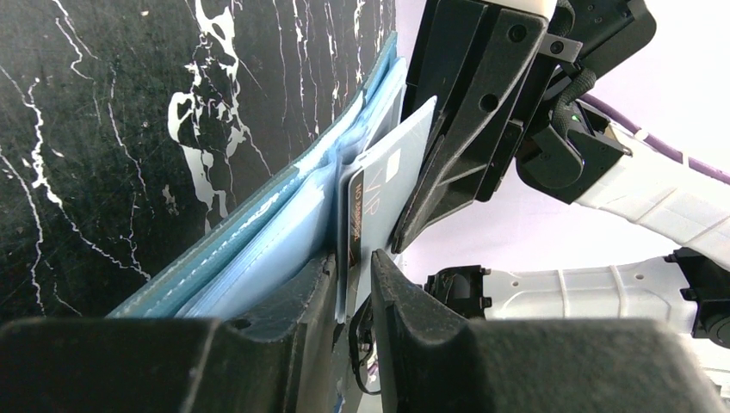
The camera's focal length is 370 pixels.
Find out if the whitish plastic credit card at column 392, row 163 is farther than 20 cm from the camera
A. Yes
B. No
B.
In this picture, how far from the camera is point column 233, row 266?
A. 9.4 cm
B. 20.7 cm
A.
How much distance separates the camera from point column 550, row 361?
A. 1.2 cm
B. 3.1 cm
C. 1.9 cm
B.
